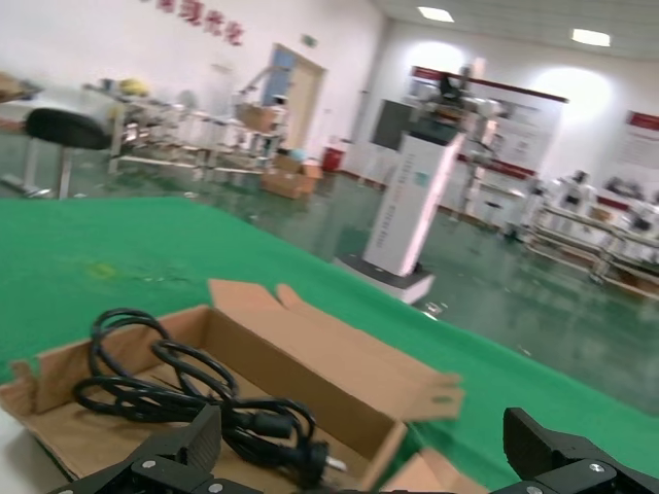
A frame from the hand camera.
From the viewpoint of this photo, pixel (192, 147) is 16 ft away.
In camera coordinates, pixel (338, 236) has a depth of 14 ft.
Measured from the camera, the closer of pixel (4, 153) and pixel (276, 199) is pixel (4, 153).
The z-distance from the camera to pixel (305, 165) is 18 ft.
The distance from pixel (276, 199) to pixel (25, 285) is 15 ft.
